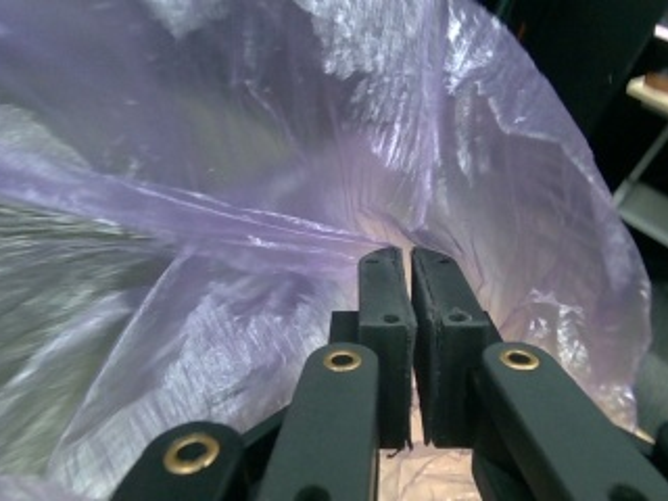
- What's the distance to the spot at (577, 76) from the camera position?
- ~1.48 m
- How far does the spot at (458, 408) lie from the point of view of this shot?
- ~0.08 m
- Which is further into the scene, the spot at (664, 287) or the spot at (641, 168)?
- the spot at (664, 287)
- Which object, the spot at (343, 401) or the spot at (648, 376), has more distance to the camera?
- the spot at (648, 376)
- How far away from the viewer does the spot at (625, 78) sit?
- ~1.29 m
